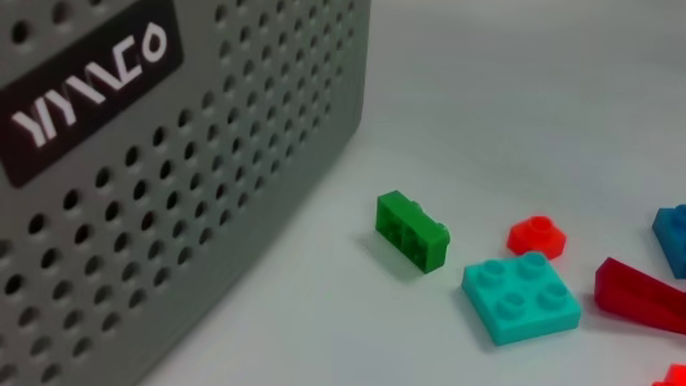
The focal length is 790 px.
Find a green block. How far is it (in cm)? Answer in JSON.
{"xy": [421, 238], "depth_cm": 28.4}
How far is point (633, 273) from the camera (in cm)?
27.8
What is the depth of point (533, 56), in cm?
41.8
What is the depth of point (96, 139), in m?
0.181
